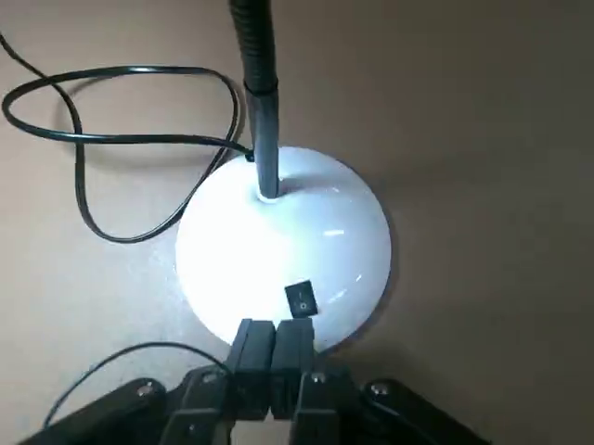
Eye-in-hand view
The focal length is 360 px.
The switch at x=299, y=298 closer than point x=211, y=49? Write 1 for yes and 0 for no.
1
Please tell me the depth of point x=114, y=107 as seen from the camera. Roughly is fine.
26 cm
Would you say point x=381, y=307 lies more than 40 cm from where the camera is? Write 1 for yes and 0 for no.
0
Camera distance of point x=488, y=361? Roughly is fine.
23 cm
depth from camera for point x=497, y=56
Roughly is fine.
28 cm
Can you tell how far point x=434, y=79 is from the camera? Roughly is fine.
28 cm
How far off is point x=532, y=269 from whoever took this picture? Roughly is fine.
24 cm
